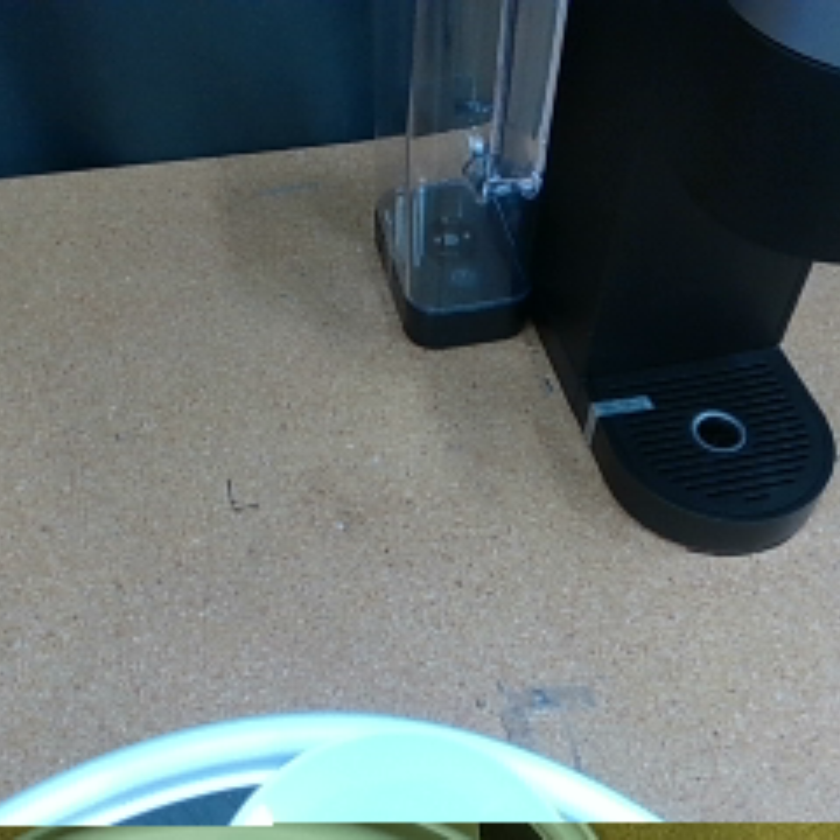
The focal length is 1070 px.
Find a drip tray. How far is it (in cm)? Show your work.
Position in the image: (712, 449)
Opposite edges: (608, 477), (832, 438)
Size in the image = √((832 − 608)² + (477 − 438)²) = 227 px
Real size ≈ 12.0 cm
Depth = focal length × real size ÷ size in the image = 1070 × 12.0 ÷ 227 = 56.6 cm
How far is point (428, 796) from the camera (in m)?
0.210
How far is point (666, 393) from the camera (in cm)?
58.6
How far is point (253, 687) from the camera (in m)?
0.500
